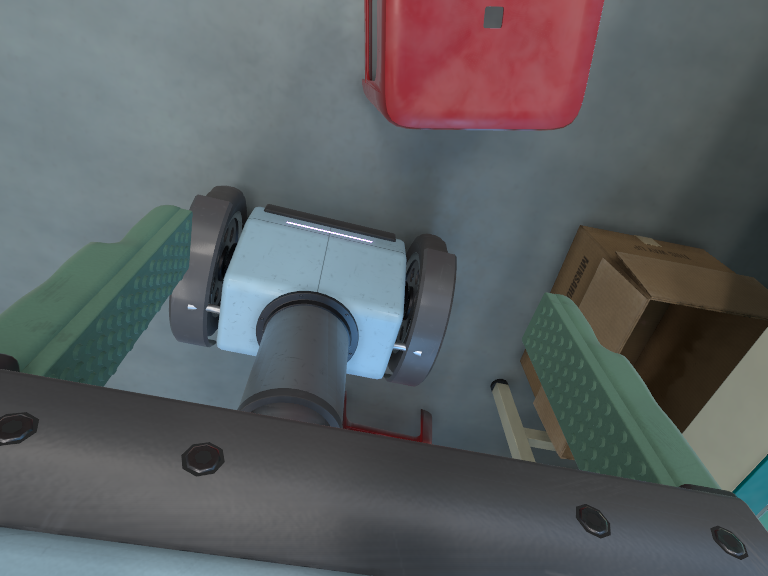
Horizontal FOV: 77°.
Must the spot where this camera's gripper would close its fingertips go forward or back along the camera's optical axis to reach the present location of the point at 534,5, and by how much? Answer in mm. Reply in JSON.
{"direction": "forward", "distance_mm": 442}

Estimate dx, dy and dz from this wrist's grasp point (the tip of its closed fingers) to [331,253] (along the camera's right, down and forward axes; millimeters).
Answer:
(-102, -67, 820)

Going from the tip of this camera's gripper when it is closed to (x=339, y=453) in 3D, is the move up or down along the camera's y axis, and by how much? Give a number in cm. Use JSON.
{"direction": "down", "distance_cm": 2.4}

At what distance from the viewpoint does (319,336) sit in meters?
0.81

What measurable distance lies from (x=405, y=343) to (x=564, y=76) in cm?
57.5

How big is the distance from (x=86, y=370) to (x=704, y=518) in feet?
0.35

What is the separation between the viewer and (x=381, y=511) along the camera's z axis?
5.6 centimetres

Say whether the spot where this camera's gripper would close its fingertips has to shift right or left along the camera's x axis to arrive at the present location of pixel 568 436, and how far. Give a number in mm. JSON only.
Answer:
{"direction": "right", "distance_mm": 52}

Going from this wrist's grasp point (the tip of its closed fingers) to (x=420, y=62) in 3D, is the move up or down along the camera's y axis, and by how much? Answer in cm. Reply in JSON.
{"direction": "up", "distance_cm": 29.1}

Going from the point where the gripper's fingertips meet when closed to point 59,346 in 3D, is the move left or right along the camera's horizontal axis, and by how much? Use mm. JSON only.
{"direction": "left", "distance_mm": 52}

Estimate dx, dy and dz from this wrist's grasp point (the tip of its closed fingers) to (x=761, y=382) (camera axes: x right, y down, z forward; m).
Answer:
(0.474, 0.120, 0.445)

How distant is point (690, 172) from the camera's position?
1161 mm

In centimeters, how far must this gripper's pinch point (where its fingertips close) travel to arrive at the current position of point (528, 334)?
5.6

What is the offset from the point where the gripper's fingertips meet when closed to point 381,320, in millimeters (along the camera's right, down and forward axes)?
(-1, 65, 765)

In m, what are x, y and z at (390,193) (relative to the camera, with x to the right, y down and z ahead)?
(0.016, -0.231, 1.175)

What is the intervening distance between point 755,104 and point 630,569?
1382 millimetres

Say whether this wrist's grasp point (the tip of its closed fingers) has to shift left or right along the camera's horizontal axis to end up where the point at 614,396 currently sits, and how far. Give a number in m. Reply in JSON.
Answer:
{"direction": "right", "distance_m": 0.059}

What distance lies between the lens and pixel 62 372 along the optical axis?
0.08m

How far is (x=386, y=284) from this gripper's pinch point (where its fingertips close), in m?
0.80

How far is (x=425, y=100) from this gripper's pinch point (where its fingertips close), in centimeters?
55.9
